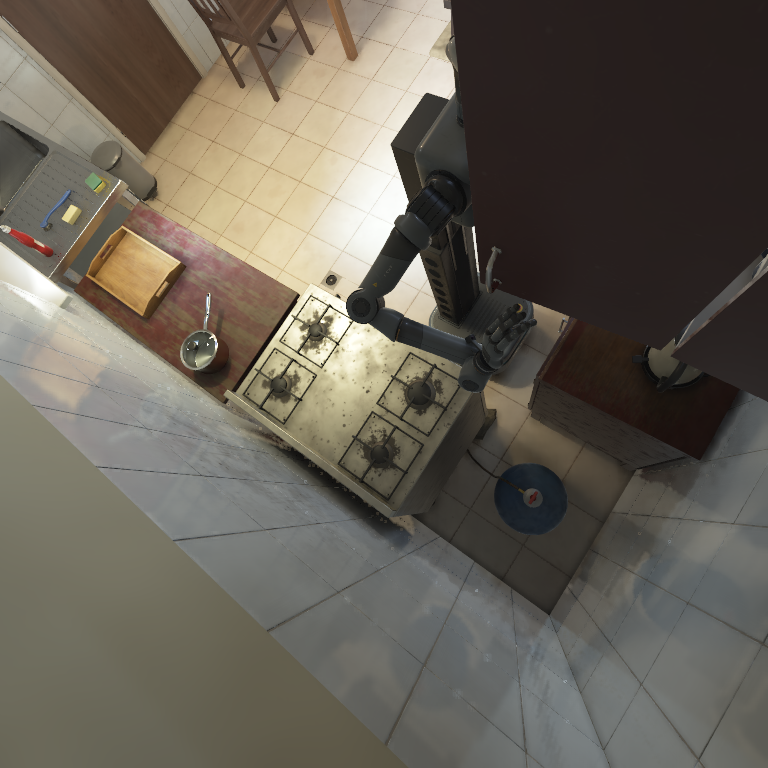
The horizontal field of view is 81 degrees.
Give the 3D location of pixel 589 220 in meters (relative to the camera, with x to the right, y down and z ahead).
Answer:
(0.298, -0.237, 0.651)

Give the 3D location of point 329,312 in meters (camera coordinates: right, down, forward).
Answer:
(-0.220, -0.288, 1.810)

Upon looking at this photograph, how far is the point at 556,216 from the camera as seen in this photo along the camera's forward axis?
2.229 ft

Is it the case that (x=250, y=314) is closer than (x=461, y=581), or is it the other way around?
(x=461, y=581)

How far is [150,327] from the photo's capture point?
2.113 m

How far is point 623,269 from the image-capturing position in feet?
2.353

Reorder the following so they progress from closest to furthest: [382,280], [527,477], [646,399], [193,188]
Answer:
[382,280] < [646,399] < [527,477] < [193,188]

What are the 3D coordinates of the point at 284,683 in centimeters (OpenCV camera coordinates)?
(-11.9, 35.9, 53.9)

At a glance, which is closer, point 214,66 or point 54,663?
point 54,663

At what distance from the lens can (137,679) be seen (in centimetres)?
41.9

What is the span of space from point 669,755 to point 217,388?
178.9cm

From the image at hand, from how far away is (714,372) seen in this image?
0.853m

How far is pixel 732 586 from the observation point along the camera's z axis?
0.865 m

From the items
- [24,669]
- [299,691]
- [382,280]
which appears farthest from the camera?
[382,280]

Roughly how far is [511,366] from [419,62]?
89.52 inches

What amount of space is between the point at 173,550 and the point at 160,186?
3.569 m

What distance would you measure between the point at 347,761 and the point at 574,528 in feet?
6.391

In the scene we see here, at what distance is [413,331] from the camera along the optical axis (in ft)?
3.900

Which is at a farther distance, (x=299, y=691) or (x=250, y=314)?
(x=250, y=314)

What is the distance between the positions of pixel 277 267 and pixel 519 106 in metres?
2.633

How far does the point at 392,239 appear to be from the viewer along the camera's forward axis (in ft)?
3.706

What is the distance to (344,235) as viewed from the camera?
2903 mm

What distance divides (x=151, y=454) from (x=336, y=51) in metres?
3.527
